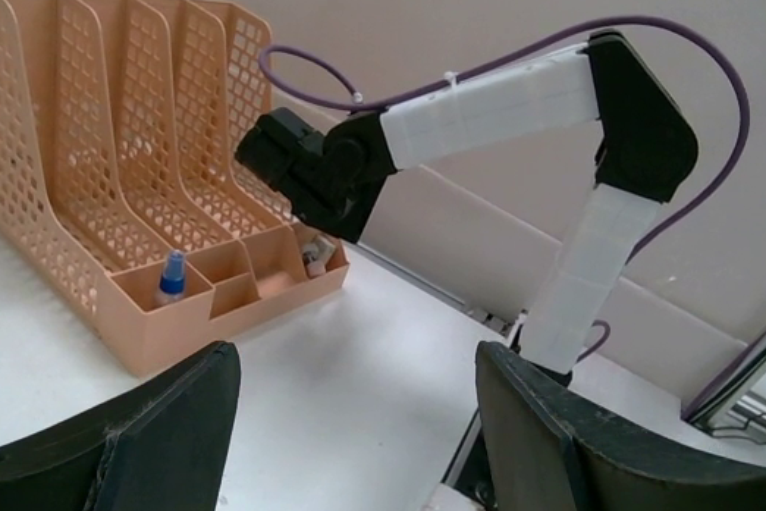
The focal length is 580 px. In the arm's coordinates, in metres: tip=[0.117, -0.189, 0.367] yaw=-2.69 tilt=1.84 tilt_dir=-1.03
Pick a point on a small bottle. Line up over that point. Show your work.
Small bottle: pixel (170, 291)
Where the gripper would land: below the picture
Gap right in the picture ~ -0.113 m
Gap up in the picture ~ 0.338 m
Picture right, in the arm's axes = (cos(yaw), sin(yaw)) = (cos(-2.69), sin(-2.69)) = (-0.900, -0.436)
Picture up, in the arm's axes = (-sin(yaw), cos(yaw)) = (0.436, -0.900)
Move = gap right * picture right + gap up * picture up = -0.113 * (-0.900, -0.436) + 0.338 * (0.436, -0.900) = (0.249, -0.255) m
Goal = tip + move = (0.117, -0.189) + (0.249, -0.255) = (0.366, -0.444) m
Distance to move = sqrt(0.249**2 + (-0.255)**2) = 0.356 m
Lined up before the move (within 0.02 m)? 0.356 >= 0.02, so no
